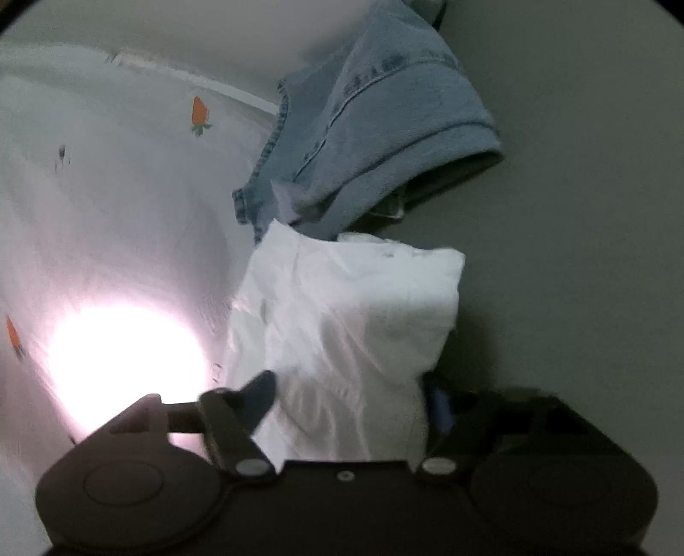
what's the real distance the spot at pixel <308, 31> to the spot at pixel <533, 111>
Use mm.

368 mm

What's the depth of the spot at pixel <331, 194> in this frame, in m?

0.206 m

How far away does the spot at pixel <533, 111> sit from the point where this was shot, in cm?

13.4 cm

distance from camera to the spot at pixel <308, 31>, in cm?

33.0 cm

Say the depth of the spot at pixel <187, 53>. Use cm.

35.1 cm

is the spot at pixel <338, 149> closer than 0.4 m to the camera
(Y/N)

Y

